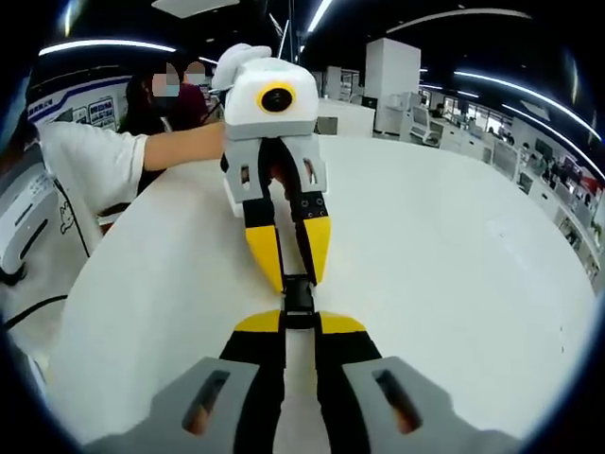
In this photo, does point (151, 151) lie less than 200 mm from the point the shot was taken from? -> No.
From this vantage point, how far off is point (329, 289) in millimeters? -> 146 mm.
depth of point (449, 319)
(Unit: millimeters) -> 114 mm.
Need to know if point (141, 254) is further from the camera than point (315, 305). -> Yes.
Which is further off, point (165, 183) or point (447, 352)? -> Point (165, 183).
